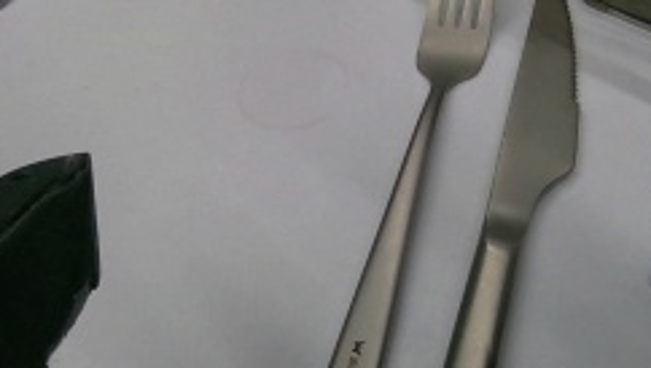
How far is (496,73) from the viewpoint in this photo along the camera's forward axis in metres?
0.194

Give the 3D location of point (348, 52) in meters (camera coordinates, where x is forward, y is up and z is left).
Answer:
(0.211, 0.048, -0.008)

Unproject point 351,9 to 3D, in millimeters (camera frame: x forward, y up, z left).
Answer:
(226, 69, -10)

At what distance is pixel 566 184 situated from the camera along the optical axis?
0.543ft

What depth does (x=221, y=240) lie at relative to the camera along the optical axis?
17.1 cm

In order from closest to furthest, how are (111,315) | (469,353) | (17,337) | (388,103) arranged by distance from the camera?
(17,337), (469,353), (111,315), (388,103)

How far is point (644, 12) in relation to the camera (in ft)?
0.642

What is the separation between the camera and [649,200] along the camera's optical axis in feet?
0.520

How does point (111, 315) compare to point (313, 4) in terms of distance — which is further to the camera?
point (313, 4)

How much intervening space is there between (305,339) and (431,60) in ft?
0.343

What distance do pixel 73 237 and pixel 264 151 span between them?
116 mm

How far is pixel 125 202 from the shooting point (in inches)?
7.27

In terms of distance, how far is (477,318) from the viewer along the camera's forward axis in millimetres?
145

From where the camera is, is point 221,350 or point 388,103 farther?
point 388,103

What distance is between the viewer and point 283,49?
21.7 cm

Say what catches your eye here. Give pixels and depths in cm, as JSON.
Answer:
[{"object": "steel fork", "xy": [426, 130], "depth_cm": 18.2}]

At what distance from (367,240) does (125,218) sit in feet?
0.247

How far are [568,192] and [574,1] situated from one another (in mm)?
87
